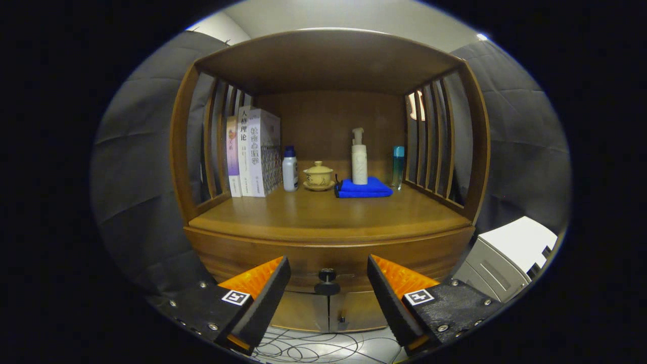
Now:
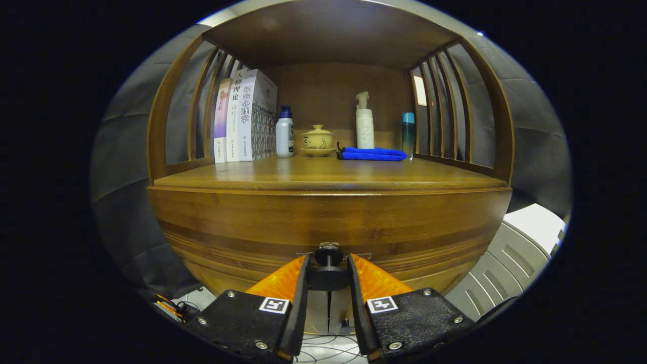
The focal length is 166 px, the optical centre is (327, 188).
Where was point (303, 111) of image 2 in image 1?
[303, 141]
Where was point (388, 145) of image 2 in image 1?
[381, 174]
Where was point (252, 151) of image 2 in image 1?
[264, 189]
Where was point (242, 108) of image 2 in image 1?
[252, 150]
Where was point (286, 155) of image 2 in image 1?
[292, 190]
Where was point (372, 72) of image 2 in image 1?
[368, 100]
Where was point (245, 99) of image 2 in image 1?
[253, 141]
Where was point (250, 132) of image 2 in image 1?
[261, 173]
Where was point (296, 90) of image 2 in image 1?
[298, 122]
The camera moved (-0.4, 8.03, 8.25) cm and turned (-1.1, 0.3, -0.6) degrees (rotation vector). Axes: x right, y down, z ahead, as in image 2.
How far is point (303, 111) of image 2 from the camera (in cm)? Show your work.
Same point in image 1: (303, 141)
Lens distortion: too large to triangulate
Depth by eye ≈ 43.4 cm
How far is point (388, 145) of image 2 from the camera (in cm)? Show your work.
Same point in image 1: (381, 174)
Lens distortion: too large to triangulate
Depth by eye ≈ 46.7 cm
